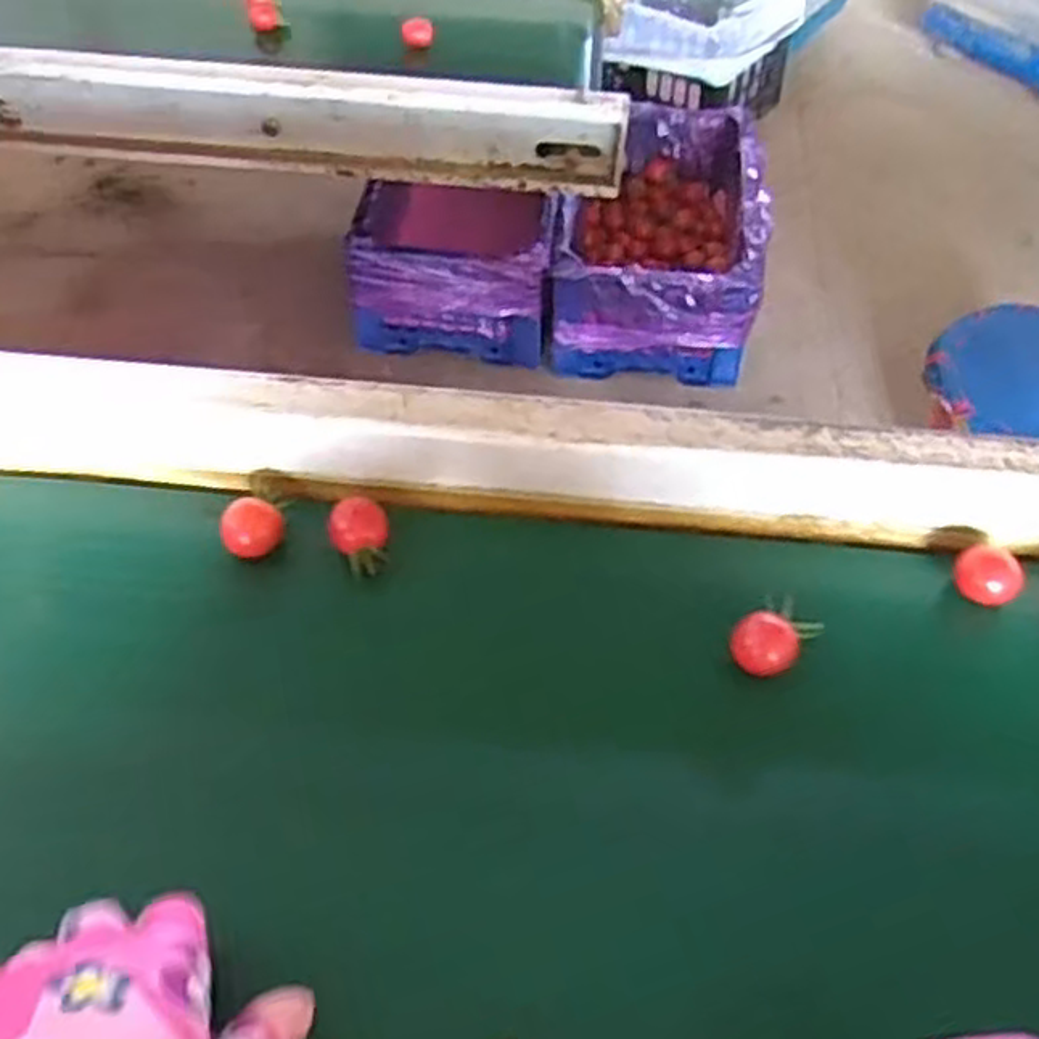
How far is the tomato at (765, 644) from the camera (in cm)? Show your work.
Endpoints: (728, 643), (801, 643)
True size: about 3.4 cm
Size in pixels = 801 - 728 = 73 px
Focal length: about 1060 px
Distance = focal length * true size / size in pixels = 1060 * 3.4 / 73 = 49.4 cm
